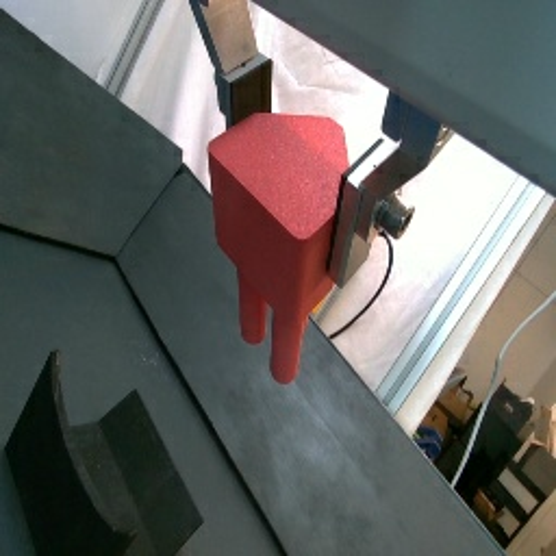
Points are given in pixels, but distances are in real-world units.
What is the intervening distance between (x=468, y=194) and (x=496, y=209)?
5.0 cm

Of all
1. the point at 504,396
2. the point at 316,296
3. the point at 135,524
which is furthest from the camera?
the point at 504,396

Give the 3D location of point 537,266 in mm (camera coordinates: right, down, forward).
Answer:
(2955, -118, 3740)

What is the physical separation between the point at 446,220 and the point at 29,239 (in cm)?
62.9

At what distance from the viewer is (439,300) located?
51.6 cm

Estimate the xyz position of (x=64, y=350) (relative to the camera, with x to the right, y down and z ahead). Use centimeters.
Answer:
(-22.5, 5.7, 36.5)

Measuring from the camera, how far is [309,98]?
2.341 feet

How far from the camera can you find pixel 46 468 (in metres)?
0.234

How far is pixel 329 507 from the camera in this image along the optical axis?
1.337 feet

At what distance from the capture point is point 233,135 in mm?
129

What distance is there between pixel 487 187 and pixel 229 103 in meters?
0.558

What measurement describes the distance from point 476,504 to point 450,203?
3712 millimetres

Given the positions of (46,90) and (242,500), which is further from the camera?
(46,90)

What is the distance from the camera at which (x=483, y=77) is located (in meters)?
0.058

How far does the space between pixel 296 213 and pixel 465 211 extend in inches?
21.50

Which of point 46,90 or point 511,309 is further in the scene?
point 511,309

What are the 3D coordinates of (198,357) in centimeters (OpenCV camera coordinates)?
(-10.4, 8.3, 48.7)

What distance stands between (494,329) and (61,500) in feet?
14.843

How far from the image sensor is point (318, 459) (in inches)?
17.11

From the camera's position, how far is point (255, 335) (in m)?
0.185

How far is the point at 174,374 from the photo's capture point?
1.569 feet

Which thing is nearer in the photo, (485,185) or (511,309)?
(485,185)

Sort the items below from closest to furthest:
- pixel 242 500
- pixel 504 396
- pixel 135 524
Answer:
pixel 135 524
pixel 242 500
pixel 504 396
